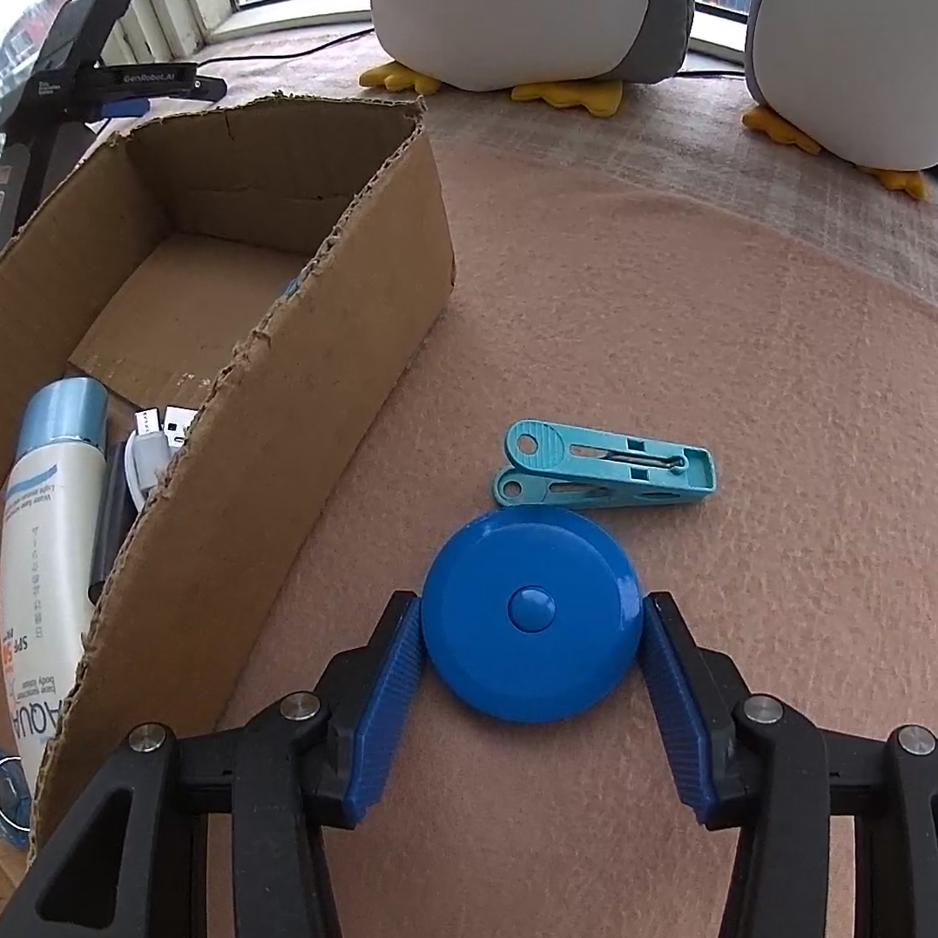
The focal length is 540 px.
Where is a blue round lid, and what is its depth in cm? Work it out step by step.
Location: (534, 601)
Endpoints: (421, 614), (641, 614)
Size in pixels = 641 - 421 = 220 px
Actual size ≈ 4.8 cm
Distance = focal length * actual size / size in pixels = 540 * 4.8 / 220 = 11.8 cm
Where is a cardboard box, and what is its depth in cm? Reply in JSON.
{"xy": [151, 275], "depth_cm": 18.0}
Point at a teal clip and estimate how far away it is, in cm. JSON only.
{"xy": [572, 468], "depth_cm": 11.7}
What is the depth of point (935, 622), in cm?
11.9
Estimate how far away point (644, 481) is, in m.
0.123
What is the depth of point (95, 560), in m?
0.107
